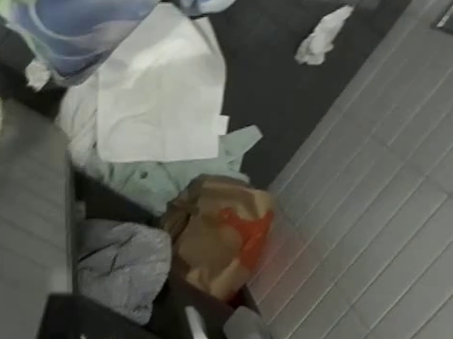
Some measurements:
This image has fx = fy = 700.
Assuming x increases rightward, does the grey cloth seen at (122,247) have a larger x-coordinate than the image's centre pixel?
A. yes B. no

B

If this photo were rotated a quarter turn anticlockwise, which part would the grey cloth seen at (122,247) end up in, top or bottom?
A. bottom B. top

A

